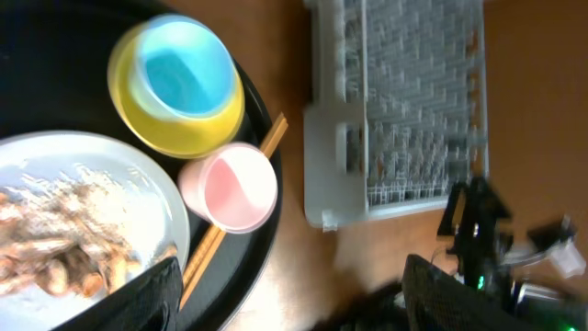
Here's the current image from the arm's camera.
In the image from the wrist camera, what shift lines the gripper up on the round black tray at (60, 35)? Answer in inches.
Move the gripper 7.8in to the left and 2.4in up.
From the fingertips, how far forward (along the gripper axis) is the white plate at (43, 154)? Answer in inches.
Roughly 5.6in.
Find the left/right offset of the white plate relative to the tips of the gripper. Answer in inches.
7.8in to the left to line up with the white plate.
How much reach is still needed along the approach axis to get level with the round black tray? Answer in inches.
Roughly 7.9in ahead of the tips.
